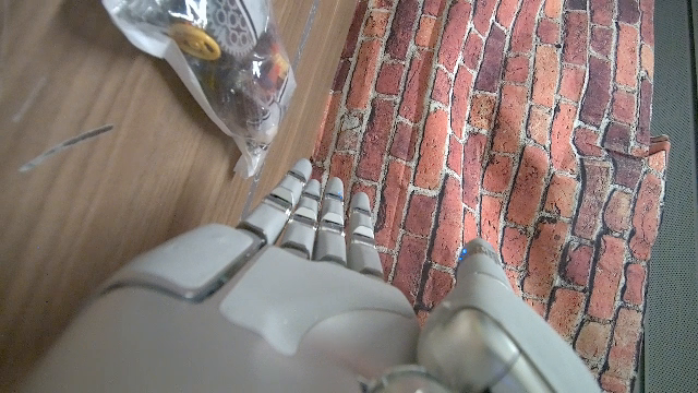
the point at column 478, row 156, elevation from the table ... 40.2 cm
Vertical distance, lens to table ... 12.3 cm
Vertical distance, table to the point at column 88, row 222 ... 0.0 cm
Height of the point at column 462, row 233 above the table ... 37.5 cm
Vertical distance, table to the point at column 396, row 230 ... 23.5 cm
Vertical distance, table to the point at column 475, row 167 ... 40.1 cm
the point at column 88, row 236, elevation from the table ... 0.0 cm
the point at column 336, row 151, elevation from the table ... 5.7 cm
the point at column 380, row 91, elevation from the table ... 12.4 cm
